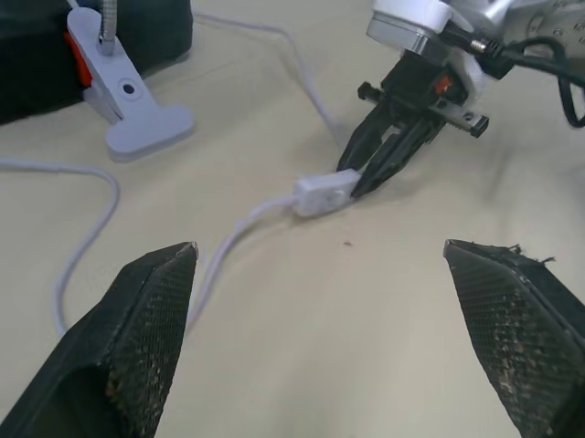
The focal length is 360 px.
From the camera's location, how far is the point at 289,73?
379mm

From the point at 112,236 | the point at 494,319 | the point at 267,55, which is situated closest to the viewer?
the point at 494,319

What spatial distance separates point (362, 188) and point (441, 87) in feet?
0.289

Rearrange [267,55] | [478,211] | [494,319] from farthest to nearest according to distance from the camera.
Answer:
1. [267,55]
2. [478,211]
3. [494,319]

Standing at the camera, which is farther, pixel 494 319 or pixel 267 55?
pixel 267 55

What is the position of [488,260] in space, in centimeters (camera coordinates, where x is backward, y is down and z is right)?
(-8.0, 0.9, 4.4)

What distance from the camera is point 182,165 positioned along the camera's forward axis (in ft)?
0.899

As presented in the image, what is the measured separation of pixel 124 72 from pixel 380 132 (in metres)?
0.205

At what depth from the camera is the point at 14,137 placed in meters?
0.269

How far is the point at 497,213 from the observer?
29.6cm

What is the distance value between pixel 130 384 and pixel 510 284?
7.4 centimetres

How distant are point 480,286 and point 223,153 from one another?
0.238m

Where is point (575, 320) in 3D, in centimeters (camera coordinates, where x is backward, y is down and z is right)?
(-6.0, 1.7, 4.8)

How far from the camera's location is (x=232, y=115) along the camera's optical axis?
1.052ft

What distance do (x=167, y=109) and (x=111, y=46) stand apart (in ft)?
0.206

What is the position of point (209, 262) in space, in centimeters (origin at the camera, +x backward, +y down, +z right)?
(-22.4, 2.6, -5.1)

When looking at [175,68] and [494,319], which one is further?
[175,68]

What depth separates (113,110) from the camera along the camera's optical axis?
286 mm

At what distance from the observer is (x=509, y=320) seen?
7.2 centimetres

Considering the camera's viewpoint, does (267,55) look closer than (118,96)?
No

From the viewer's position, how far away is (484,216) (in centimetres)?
29.0

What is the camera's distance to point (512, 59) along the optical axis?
0.232m

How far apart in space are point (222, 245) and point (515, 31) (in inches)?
9.24
